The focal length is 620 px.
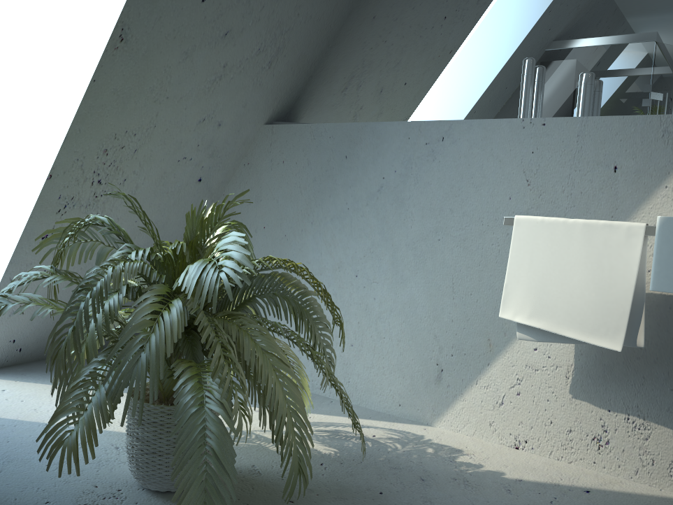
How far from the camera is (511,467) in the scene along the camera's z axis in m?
2.14

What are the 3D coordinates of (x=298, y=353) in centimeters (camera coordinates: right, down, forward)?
(-18, 47, 289)

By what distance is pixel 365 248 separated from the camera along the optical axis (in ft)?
8.74

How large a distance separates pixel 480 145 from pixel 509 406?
0.99 meters

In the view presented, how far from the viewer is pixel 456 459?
7.17 feet

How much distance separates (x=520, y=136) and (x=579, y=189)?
0.96 feet

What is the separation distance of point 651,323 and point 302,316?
116 centimetres

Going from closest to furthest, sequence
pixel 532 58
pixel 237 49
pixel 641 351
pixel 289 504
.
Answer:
pixel 289 504 < pixel 641 351 < pixel 532 58 < pixel 237 49

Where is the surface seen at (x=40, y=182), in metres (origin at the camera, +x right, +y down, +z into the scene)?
(-1.13, -0.27, 2.38)

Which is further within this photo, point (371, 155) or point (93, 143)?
point (371, 155)

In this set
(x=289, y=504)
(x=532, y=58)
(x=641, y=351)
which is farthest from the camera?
(x=532, y=58)

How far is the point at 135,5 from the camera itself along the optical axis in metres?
2.10

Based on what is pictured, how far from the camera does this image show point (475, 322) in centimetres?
239

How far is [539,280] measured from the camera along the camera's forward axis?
2.04m

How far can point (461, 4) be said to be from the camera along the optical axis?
8.24 ft

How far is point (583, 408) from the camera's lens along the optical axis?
85.4 inches

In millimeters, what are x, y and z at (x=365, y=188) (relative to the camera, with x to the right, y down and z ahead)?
(126, -274, 2655)

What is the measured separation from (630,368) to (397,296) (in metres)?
0.92

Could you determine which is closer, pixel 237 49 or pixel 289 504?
pixel 289 504

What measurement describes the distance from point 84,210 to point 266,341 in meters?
1.35

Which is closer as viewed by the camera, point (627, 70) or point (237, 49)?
point (627, 70)

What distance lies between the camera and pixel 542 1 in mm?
2328

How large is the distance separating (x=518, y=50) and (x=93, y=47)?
1.56m
